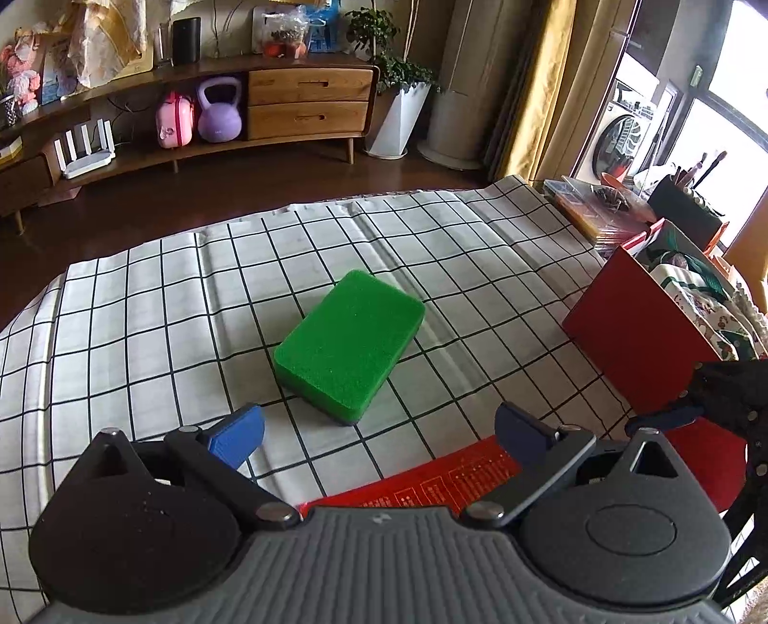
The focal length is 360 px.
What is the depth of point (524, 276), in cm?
37.7
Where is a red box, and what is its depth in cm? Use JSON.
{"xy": [630, 328], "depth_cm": 26.1}
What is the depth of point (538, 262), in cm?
39.8
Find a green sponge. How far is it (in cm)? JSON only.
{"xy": [342, 352], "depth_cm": 24.0}
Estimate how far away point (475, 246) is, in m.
0.395
